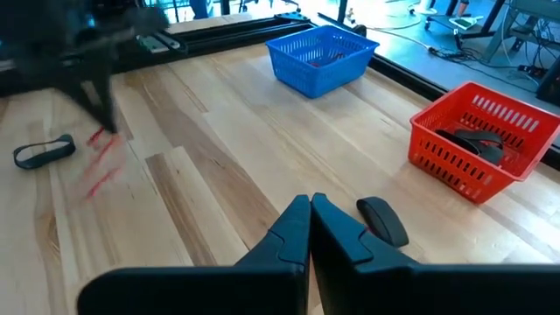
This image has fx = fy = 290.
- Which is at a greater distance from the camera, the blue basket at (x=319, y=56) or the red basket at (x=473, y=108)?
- The blue basket.
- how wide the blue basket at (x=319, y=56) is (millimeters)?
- 165 millimetres.
